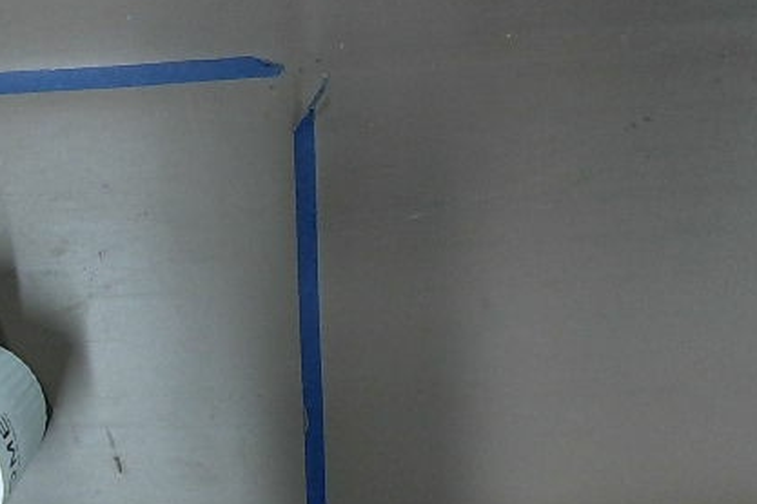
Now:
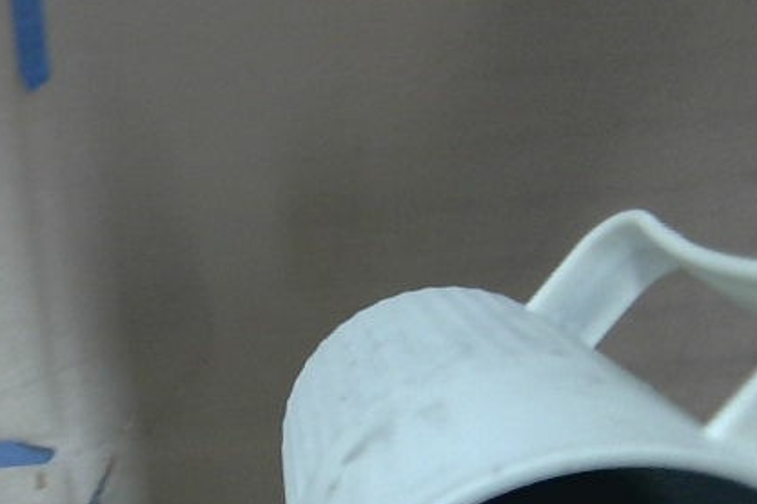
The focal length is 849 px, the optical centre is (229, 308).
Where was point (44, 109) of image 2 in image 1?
out of view
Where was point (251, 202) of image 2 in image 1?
out of view
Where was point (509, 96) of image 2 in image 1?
out of view
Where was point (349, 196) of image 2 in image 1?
out of view
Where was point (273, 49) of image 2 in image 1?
out of view
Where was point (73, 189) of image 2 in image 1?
out of view
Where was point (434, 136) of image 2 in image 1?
out of view
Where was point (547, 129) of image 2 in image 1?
out of view
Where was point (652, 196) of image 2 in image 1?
out of view
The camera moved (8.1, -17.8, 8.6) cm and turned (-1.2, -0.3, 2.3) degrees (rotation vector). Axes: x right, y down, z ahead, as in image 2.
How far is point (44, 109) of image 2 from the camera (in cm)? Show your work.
In image 1: out of view, so can't triangulate
Depth by eye ≈ 27.3 cm
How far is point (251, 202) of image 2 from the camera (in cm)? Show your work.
In image 1: out of view, so can't triangulate
Depth by eye ≈ 28.1 cm
